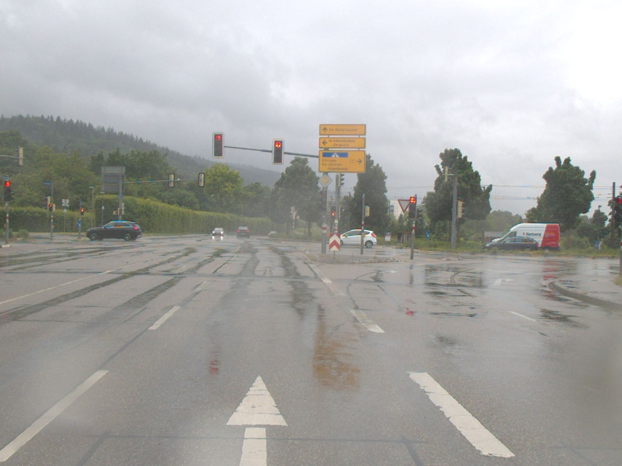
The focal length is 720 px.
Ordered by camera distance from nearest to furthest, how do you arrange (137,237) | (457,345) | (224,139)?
1. (457,345)
2. (224,139)
3. (137,237)

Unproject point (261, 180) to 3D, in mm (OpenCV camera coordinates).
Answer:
(-2770, -2809, 40132)

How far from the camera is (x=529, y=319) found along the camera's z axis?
1343cm

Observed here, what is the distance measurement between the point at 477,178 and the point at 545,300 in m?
56.1

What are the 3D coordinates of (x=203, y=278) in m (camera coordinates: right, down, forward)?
(-3.09, 1.23, 20.55)

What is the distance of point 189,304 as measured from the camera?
13.9 m

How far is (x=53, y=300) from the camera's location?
46.1ft

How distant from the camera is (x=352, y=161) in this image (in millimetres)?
40009

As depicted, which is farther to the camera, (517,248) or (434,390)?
(517,248)

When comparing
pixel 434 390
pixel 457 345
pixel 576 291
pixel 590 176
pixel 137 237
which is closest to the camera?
pixel 434 390

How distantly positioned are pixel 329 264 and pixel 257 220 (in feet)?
36.0

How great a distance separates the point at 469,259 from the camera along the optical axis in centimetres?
4193

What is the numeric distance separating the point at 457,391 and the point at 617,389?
5.81 ft

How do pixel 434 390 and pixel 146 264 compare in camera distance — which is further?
pixel 146 264

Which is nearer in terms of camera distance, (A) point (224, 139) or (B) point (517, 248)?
(A) point (224, 139)

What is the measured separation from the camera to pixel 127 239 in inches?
2407

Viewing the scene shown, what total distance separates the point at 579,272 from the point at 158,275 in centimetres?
1904

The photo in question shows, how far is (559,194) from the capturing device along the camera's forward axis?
69.4 m

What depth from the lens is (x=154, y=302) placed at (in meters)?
13.8

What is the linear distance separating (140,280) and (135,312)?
22.2 ft

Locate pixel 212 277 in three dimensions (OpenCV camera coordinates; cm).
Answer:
(-283, 123, 2062)

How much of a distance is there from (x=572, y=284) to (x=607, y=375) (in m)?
16.0

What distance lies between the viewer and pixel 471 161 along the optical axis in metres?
74.1
